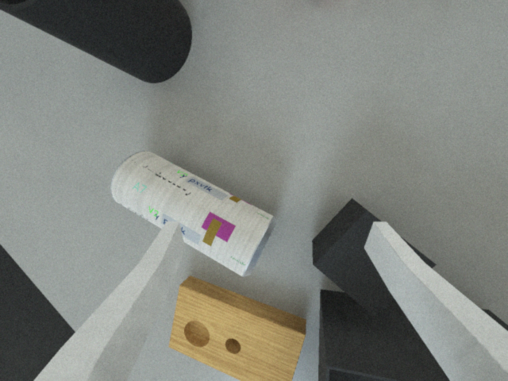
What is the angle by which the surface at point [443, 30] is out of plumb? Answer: ~90 degrees
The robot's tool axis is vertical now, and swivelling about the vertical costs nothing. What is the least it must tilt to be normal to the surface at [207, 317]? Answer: ~0 degrees
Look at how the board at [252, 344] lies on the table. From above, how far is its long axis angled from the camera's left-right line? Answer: ~13 degrees
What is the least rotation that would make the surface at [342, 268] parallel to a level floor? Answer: ~0 degrees
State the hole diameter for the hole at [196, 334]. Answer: ~27 mm
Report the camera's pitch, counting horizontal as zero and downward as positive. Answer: ~74 degrees
